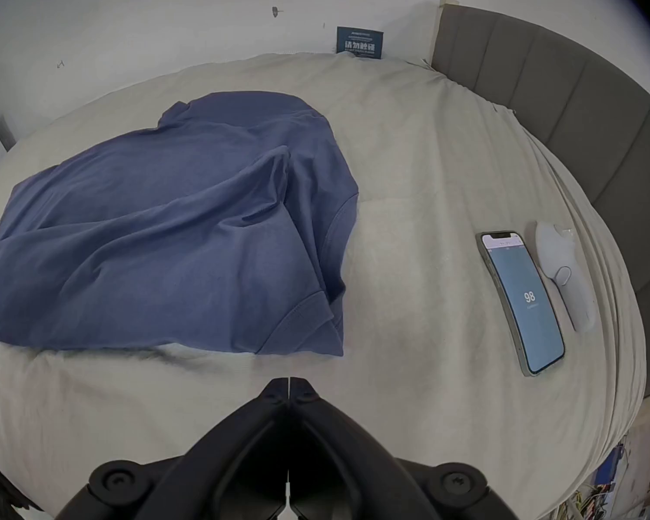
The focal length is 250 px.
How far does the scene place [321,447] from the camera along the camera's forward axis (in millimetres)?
62

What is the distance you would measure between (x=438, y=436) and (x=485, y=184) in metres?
0.29

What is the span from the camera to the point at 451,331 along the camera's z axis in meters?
0.17

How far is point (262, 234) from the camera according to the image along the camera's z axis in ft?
0.58

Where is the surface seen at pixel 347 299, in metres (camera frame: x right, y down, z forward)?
(0.017, 0.029, 0.178)

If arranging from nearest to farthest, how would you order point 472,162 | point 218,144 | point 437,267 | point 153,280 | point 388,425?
point 388,425
point 153,280
point 437,267
point 218,144
point 472,162

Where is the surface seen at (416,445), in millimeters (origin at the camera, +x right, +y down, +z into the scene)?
(64, 118, 125)

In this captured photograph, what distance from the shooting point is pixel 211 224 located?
190 millimetres

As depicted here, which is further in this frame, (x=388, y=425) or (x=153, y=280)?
(x=153, y=280)

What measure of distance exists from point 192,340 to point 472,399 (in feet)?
0.67

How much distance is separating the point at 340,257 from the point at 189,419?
159 millimetres

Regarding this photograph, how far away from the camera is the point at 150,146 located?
259 millimetres

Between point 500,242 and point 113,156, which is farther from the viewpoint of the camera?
point 113,156

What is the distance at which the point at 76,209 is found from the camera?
0.20 meters

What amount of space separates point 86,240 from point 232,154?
0.18m

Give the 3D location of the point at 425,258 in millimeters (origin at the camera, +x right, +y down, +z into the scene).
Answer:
(86, -2, 202)

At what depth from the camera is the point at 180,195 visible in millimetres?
211

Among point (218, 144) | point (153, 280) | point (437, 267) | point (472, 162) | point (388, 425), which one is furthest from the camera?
point (472, 162)

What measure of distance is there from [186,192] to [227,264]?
111 mm

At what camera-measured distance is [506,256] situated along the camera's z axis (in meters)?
0.21

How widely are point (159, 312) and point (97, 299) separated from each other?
0.07 metres

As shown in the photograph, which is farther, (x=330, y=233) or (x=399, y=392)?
(x=330, y=233)

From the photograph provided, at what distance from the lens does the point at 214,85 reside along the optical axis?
419 millimetres
